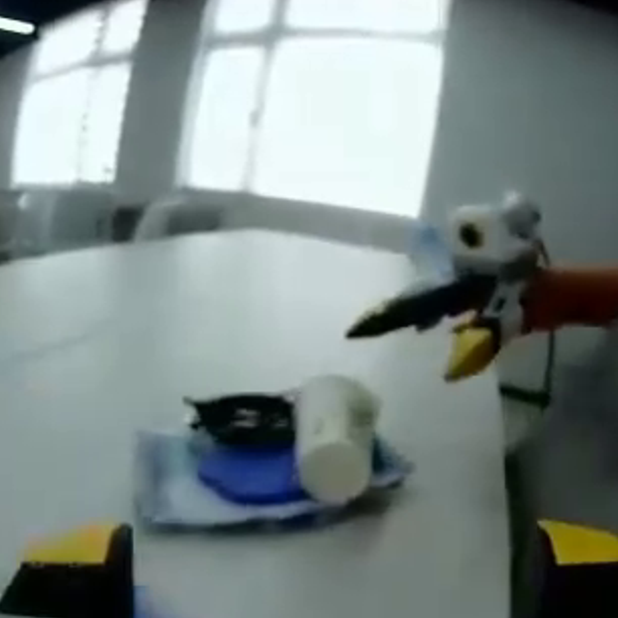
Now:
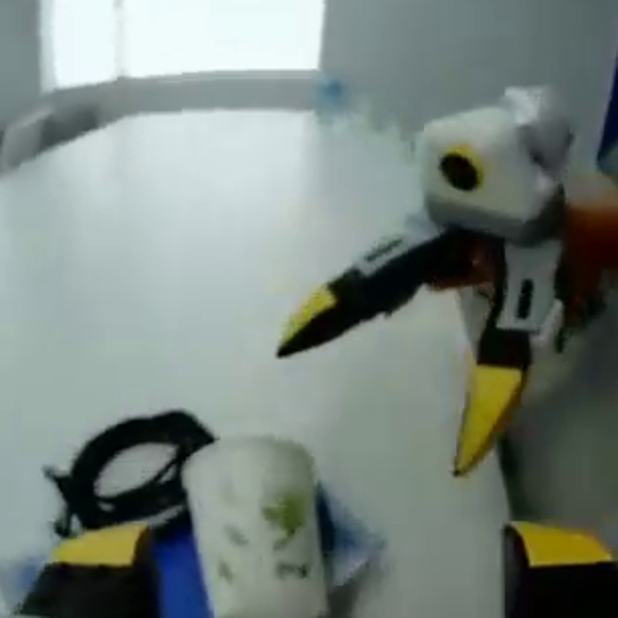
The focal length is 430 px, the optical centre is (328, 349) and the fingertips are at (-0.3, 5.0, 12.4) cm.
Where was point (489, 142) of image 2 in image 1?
[486, 217]
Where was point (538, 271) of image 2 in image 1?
[510, 293]
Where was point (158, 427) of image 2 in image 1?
[269, 401]
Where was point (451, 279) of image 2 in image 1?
[463, 309]
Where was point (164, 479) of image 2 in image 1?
[266, 426]
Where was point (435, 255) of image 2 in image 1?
[456, 295]
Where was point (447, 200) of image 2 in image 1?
[462, 255]
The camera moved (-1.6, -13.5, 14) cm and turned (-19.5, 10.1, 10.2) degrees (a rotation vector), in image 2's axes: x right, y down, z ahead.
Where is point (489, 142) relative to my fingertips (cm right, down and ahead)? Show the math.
In image 1: (486, 217)
Lens distortion: too large to triangulate
Estimated depth ≈ 18.4 cm
Right of the camera ≈ 8.0 cm
Down from the camera ≈ -10.2 cm
From the fingertips = (right, down, depth) − fingertips = (8.0, -10.2, 18.4) − (-0.3, 5.0, 12.4) = (8.3, -15.2, 6.0) cm
Between the fingers? no
